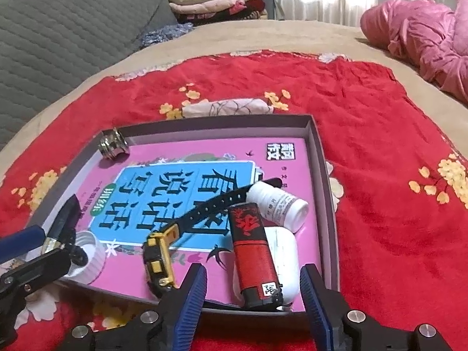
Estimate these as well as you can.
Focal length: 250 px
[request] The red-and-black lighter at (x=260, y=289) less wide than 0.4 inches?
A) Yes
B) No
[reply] B
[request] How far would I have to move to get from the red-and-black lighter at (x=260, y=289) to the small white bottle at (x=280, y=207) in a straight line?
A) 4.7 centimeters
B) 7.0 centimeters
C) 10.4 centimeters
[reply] B
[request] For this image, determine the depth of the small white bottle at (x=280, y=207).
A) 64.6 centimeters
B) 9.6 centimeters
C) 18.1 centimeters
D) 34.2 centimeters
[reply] C
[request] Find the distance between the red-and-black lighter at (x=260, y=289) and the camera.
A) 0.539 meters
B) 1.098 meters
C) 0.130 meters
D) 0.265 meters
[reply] C
